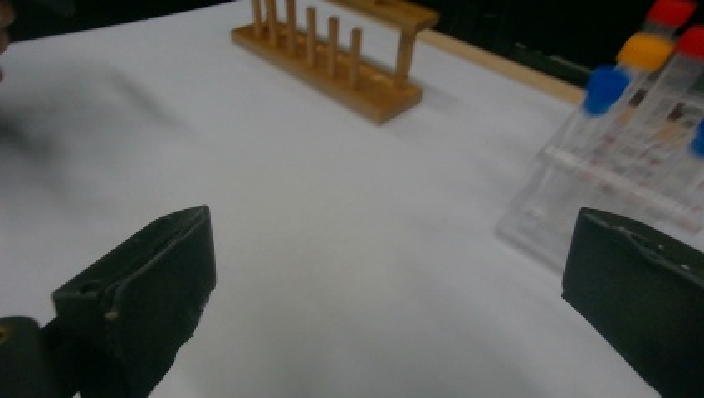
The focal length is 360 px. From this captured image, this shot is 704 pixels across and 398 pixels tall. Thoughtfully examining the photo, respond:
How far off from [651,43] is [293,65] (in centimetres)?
29.7

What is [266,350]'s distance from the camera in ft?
0.603

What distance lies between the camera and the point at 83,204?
0.244 metres

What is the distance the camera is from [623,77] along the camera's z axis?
0.169 m

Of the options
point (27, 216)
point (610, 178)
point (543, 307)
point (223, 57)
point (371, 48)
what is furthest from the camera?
point (371, 48)

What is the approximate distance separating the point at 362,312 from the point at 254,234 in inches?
3.44

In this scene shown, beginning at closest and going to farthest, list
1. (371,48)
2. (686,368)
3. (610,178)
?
(686,368) < (610,178) < (371,48)

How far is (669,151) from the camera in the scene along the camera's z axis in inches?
8.35

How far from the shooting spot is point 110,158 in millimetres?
280

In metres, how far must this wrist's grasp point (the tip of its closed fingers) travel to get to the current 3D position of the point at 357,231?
0.133

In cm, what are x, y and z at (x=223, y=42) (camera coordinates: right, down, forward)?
(-15.8, -19.3, 44.3)

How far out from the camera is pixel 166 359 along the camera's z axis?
2.63 inches

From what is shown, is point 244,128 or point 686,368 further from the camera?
point 244,128

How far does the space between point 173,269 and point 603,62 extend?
232.8cm

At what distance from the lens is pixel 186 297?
7.3 cm

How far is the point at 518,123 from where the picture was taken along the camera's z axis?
1.164ft

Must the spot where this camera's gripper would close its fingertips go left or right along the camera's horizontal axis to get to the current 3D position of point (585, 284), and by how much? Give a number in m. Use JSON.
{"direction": "right", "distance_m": 0.044}

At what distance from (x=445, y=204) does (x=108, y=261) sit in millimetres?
234

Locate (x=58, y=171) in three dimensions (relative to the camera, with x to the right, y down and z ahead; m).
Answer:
(-0.217, -0.020, 0.266)

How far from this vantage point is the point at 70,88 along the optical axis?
0.347 metres

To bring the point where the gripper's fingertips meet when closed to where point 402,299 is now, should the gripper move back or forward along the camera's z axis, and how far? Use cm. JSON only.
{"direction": "forward", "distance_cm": 9.7}

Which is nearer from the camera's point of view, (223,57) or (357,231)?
(357,231)

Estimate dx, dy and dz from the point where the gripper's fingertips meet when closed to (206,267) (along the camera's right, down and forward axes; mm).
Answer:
(-41, 9, -33)

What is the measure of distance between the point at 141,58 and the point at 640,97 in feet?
1.503

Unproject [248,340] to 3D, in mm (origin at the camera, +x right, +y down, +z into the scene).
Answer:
(-54, 74, 187)

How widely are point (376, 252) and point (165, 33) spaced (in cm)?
41.0

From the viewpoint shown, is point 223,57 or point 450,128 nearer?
point 450,128
